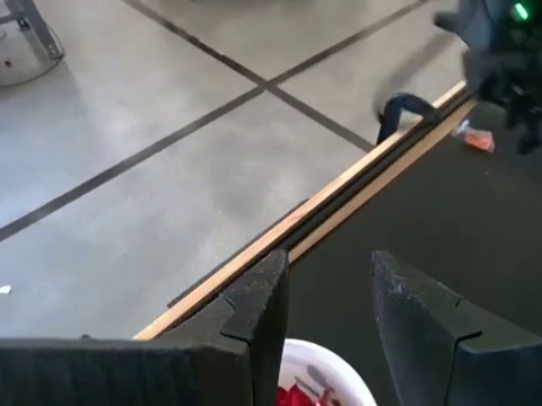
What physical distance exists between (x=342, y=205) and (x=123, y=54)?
257.6 cm

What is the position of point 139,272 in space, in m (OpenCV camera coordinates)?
(-0.518, 0.276, 1.491)

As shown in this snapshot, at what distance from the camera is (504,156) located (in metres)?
0.575

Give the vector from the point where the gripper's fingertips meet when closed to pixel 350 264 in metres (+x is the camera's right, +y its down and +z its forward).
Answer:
(0.087, 0.061, 0.368)

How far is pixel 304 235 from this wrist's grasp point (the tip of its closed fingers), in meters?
0.399

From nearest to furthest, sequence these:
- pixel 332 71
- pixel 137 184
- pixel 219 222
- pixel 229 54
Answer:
pixel 219 222 < pixel 137 184 < pixel 332 71 < pixel 229 54

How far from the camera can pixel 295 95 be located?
218.4 cm

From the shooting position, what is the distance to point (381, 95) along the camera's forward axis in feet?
6.984

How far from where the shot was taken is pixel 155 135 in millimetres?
2025

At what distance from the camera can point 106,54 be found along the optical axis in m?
2.623

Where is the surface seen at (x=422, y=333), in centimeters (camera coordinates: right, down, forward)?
(3.0, 2.6, 6.9)

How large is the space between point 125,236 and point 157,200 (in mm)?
219

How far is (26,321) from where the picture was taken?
1.393m

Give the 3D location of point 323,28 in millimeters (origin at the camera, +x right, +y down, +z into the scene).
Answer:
(393, -1294, 2688)

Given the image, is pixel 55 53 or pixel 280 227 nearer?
pixel 280 227

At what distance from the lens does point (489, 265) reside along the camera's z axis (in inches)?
17.95

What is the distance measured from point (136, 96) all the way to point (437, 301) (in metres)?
2.459

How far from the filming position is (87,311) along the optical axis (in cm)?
139.9

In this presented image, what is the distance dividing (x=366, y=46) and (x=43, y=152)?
2.079 m

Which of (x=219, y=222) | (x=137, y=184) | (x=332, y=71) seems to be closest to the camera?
(x=219, y=222)

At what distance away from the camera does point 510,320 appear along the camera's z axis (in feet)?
1.339

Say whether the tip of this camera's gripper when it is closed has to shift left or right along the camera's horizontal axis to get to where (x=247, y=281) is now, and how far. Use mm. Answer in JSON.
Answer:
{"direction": "left", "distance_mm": 24}

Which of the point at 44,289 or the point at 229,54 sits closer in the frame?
the point at 44,289

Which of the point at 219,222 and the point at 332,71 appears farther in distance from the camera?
the point at 332,71

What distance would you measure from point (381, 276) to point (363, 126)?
1.975m

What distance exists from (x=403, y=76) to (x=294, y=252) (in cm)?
211.3

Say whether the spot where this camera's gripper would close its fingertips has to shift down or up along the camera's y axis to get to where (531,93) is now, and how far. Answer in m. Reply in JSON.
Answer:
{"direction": "up", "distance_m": 0.125}
